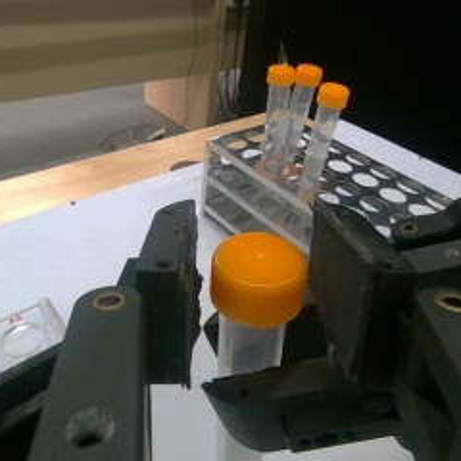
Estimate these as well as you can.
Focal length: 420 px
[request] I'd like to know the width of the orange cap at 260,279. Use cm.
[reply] 2.1 centimetres
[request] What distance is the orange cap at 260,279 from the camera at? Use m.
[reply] 0.089 metres
